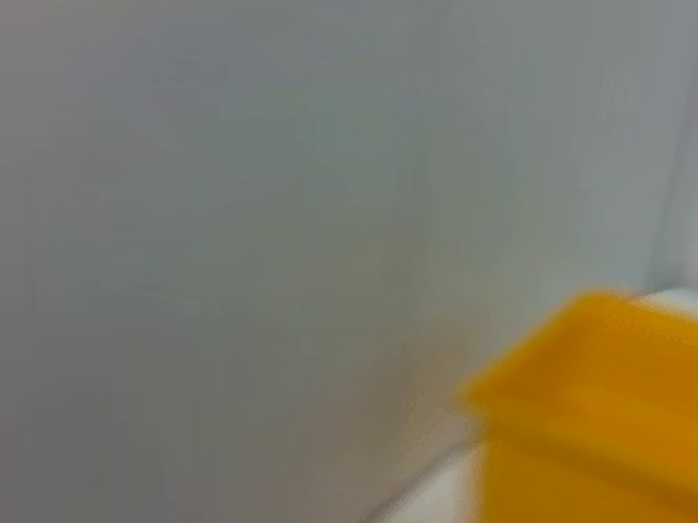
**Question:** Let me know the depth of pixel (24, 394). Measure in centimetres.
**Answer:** I'd say 31.2 cm.

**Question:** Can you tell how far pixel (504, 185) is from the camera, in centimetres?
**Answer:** It's about 55.5 cm away.

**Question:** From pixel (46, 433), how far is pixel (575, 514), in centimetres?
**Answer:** About 24.0 cm.

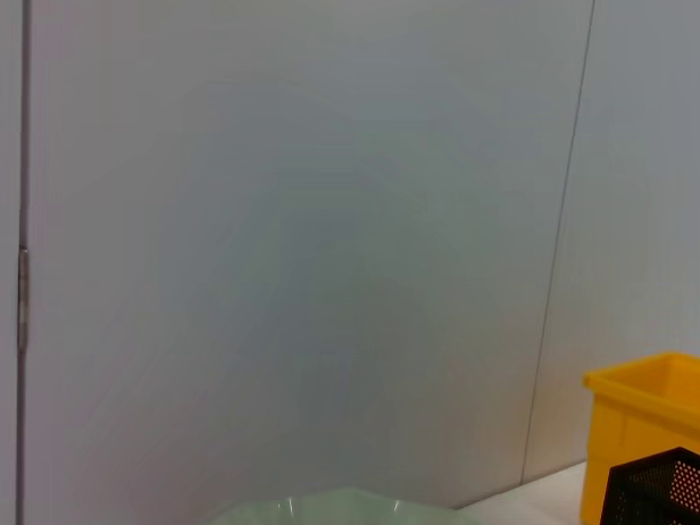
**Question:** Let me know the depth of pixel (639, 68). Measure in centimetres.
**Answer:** I'd say 57.9 cm.

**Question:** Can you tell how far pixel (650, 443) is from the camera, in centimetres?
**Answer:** It's about 47.8 cm away.

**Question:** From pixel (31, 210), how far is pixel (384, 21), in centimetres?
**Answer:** About 21.9 cm.

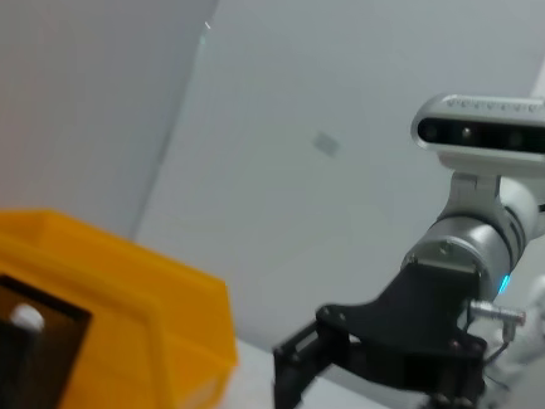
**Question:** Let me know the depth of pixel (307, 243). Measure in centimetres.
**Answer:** I'd say 95.2 cm.

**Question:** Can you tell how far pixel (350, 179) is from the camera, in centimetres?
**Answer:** It's about 93.7 cm away.

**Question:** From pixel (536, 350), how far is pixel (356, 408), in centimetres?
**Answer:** About 131.2 cm.

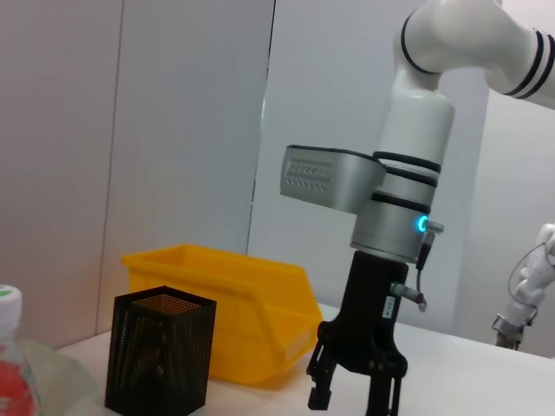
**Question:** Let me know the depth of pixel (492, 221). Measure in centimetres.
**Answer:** I'd say 247.3 cm.

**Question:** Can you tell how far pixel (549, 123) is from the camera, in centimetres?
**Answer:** It's about 236.3 cm away.

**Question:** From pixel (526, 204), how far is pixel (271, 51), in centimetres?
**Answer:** About 182.9 cm.

